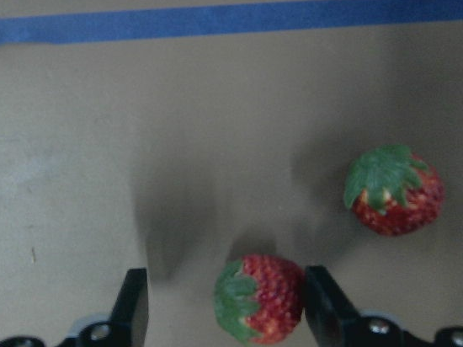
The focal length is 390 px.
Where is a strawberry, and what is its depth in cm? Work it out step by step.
Pixel: (258, 292)
Edges: (214, 296), (302, 301)
Apparent span = sqrt((302 - 214)**2 + (301 - 296)**2) = 88 px
True span ~ 3.1 cm
Depth = focal length * true span / apparent span = 390 * 3.1 / 88 = 13.7 cm
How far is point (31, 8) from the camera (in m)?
0.135
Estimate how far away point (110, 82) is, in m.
0.141
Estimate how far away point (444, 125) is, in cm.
15.2
